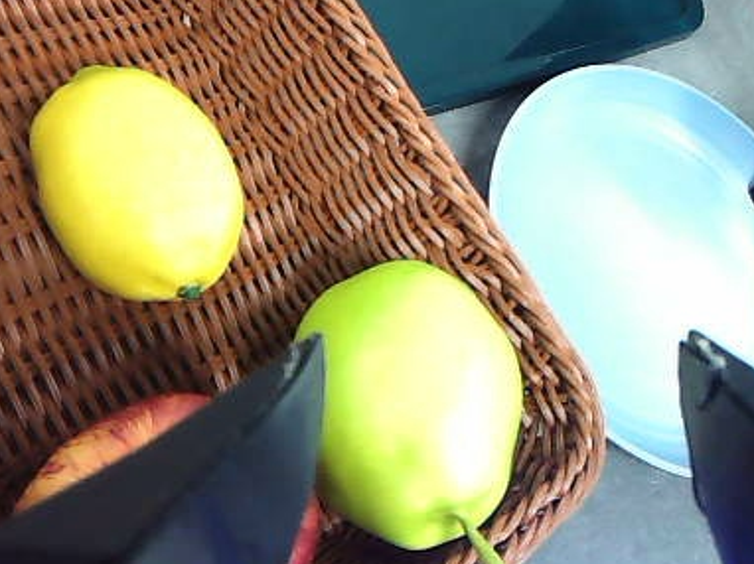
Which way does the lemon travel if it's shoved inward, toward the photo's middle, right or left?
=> right
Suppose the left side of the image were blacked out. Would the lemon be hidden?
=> yes
